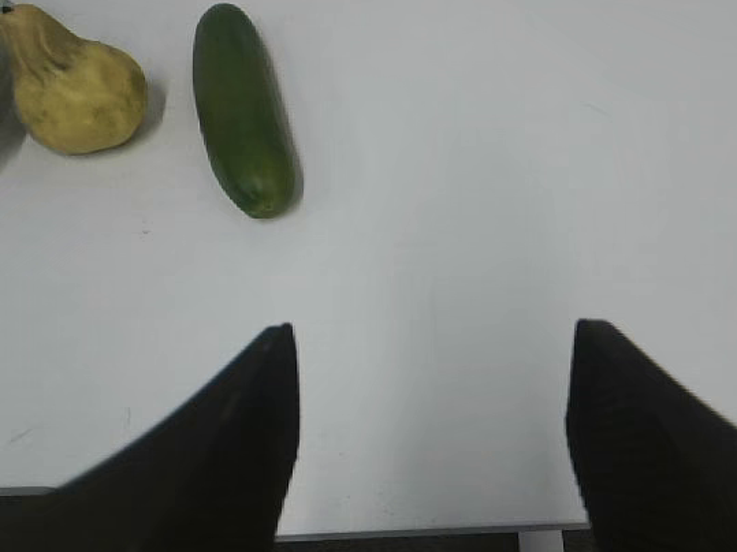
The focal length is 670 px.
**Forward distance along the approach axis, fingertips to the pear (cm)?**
28.4

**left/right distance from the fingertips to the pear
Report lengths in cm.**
left by 19.6

